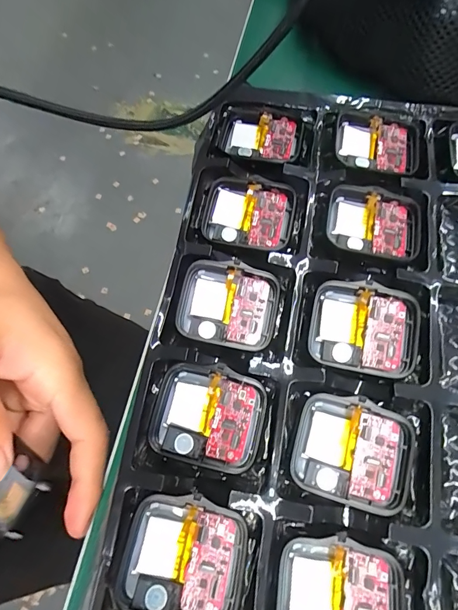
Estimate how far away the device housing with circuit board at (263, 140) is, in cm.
20.6
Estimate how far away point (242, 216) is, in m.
0.185
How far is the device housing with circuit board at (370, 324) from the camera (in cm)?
16.1
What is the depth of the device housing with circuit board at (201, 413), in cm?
15.4
